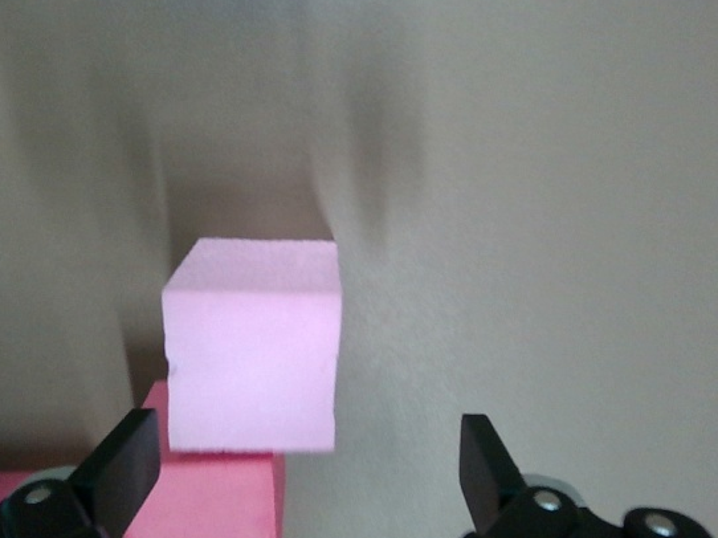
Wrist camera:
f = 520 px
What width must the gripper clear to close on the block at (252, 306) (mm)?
Approximately 54 millimeters.
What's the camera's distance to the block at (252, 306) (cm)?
Approximately 15.9 centimeters.
